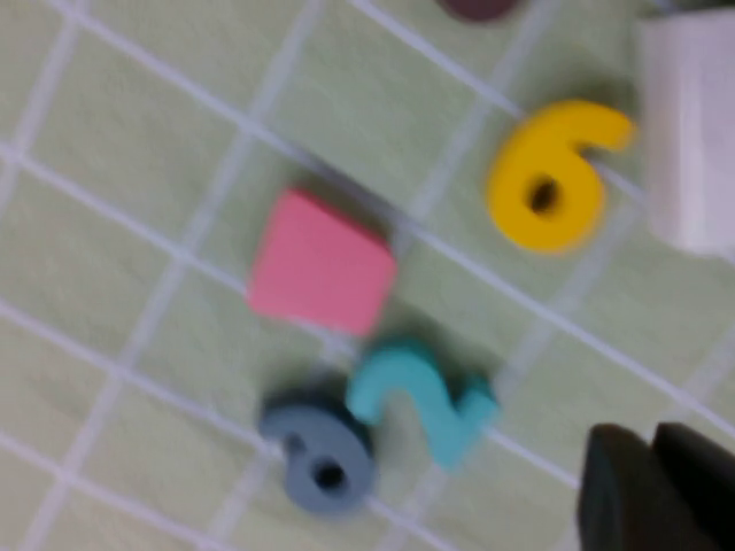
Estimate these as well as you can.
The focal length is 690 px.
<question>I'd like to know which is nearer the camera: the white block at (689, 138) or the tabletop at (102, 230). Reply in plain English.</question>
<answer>the white block</answer>
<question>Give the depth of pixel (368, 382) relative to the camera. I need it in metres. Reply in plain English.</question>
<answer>Looks like 0.207 meters.</answer>
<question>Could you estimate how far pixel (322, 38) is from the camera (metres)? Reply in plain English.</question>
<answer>Close to 0.186 meters.</answer>
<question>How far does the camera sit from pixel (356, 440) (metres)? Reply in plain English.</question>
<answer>Somewhere near 0.210 meters.</answer>
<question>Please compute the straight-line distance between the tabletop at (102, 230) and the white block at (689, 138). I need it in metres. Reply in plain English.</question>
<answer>Around 0.160 meters.</answer>
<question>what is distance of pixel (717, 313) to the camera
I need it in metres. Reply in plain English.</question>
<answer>Approximately 0.214 meters.</answer>
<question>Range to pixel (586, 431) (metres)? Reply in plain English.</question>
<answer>Looks like 0.225 meters.</answer>
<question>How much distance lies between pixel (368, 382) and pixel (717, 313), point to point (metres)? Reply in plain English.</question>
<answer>Roughly 0.109 meters.</answer>
